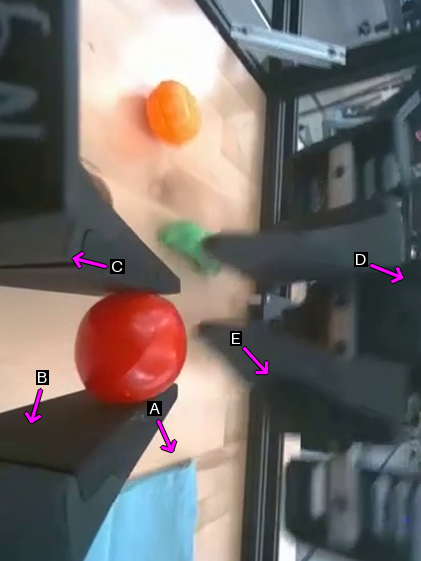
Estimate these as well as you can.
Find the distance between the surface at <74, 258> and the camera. approx. 6.3 cm
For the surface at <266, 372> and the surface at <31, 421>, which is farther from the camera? the surface at <266, 372>
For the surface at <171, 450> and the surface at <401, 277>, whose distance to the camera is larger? the surface at <171, 450>
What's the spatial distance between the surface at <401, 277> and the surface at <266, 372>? approx. 7.4 cm
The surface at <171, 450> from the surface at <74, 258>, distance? approx. 35.5 cm
